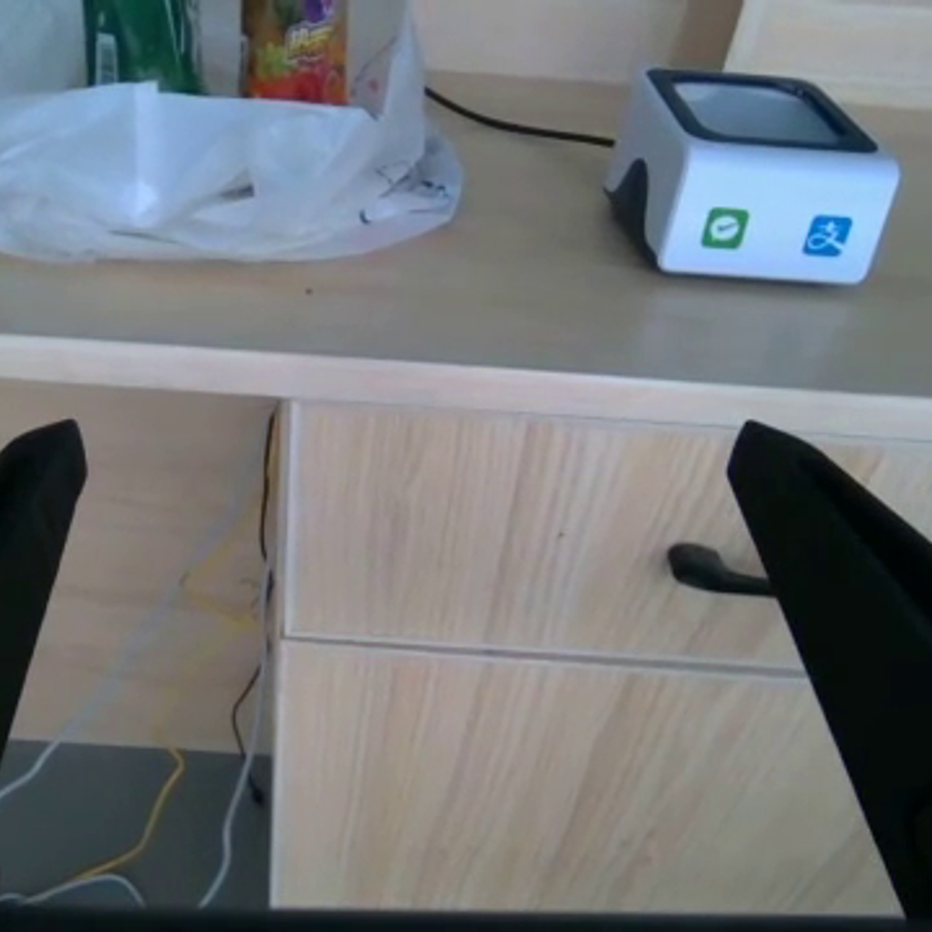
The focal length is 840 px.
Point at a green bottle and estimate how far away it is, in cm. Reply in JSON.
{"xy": [154, 40], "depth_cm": 43.4}
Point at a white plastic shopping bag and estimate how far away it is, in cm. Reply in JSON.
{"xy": [73, 172], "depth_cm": 27.6}
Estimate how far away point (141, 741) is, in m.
1.182
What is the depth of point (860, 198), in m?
0.353
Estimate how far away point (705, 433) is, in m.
0.322
